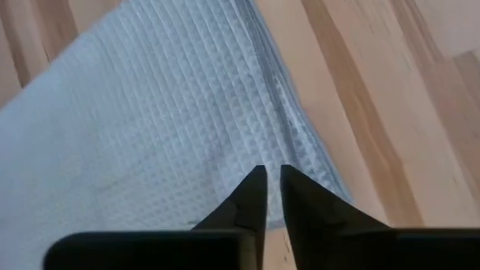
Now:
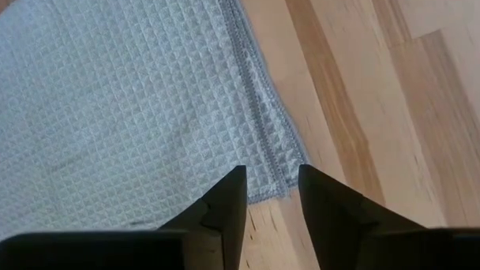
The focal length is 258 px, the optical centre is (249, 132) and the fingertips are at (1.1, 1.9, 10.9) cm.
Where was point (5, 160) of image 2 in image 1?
[59, 182]
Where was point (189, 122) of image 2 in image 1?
[223, 147]
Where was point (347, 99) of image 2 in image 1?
[379, 123]
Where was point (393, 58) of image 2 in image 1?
[425, 79]
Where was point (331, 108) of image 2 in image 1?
[362, 132]
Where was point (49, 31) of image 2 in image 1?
[98, 66]
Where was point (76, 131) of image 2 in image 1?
[120, 155]
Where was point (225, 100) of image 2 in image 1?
[257, 126]
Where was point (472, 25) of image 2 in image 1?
out of view
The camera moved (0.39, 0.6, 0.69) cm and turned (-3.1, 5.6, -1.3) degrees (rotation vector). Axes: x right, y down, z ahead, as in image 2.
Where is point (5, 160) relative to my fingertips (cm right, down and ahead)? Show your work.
Same point in image 1: (59, 182)
Lens distortion: small
Without the rotation = (59, 182) rotated by (3.1, -5.6, 1.3) degrees = (18, 166)
Parallax in x = 18 − 5 = 13 px
Pixels from centre = 18 − 249 = -231 px
Depth = (focal length × move right − pixels from centre × move ahead) / parallax = (258 × 0.39 − (-231) × 0.69) / 13 = (100.62 − (-159.39)) / 13 = 260.01 / 13 = 20.0 cm
Right of the camera ≈ -19.2 cm
Down from the camera ≈ 2.2 cm
From the fingertips = (right, down, depth) − fingertips = (-19.2, 2.2, 20.0) − (1.1, 1.9, 10.9) = (-20.3, 0.3, 9.1) cm
Between the fingers? no
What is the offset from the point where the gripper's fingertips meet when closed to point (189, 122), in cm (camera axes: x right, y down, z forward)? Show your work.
Same point in image 1: (223, 147)
Lens distortion: small
Without the rotation = (223, 147) rotated by (3.1, -5.6, 1.3) degrees = (197, 132)
Parallax in y = 132 − 122 = 10 px
Pixels from centre = 132 − 132 = 0 px
Depth = (focal length × move down − pixels from centre × move ahead) / parallax = (258 × 0.6 − 0 × 0.69) / 10 = (154.8 − 0) / 10 = 154.8 / 10 = 15.5 cm
Right of the camera = (x − centre x) × depth / focal length = (189 − 249) × 15.5 / 258 = -3.6 cm
Down from the camera = (y − centre y) × depth / focal length = (122 − 132) × 15.5 / 258 = -0.6 cm
From the fingertips = (right, down, depth) − fingertips = (-3.6, -0.6, 15.5) − (1.1, 1.9, 10.9) = (-4.7, -2.5, 4.6) cm
Between the fingers? no
